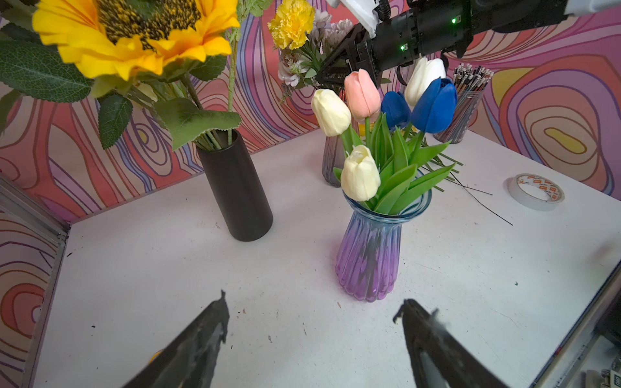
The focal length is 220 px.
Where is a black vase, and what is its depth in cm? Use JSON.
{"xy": [227, 165], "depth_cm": 34.3}
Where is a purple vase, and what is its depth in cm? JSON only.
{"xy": [367, 259], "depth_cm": 30.0}
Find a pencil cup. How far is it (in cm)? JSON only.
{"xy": [469, 99], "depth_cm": 57.1}
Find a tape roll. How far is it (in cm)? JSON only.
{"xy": [533, 202], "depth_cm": 47.2}
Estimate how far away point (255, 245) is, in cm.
45.6
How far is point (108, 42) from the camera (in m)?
0.10
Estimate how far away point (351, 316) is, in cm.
35.6
